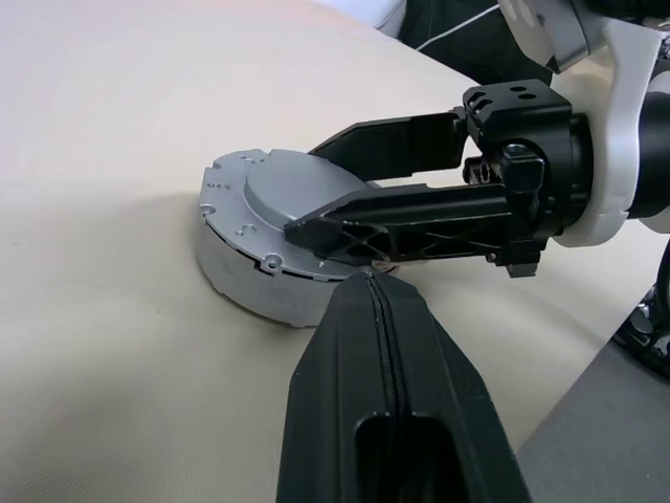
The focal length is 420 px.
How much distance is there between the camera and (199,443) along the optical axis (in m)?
0.123

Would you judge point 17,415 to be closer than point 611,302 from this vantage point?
Yes

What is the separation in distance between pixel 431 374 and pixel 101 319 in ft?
0.420

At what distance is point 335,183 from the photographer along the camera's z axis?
181 millimetres

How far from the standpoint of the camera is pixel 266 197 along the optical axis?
0.162m

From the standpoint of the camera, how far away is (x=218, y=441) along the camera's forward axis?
12.5cm

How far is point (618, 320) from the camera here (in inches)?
9.31

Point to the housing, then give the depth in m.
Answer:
(246,282), 0.157 m

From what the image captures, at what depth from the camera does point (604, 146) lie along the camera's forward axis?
5.14 inches

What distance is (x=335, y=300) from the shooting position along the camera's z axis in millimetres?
80

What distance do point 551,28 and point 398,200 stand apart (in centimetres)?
6.6

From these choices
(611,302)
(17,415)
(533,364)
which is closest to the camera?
(17,415)

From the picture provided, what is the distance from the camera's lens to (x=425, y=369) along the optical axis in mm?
63

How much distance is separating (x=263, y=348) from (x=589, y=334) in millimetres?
175

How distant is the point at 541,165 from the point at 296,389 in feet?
0.352

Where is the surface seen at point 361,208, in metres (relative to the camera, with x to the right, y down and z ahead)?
(0.008, -0.014, 0.134)

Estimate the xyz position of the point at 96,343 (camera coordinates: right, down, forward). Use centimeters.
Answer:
(-8.0, 3.1, 13.8)

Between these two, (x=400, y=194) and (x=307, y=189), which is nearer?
(x=400, y=194)
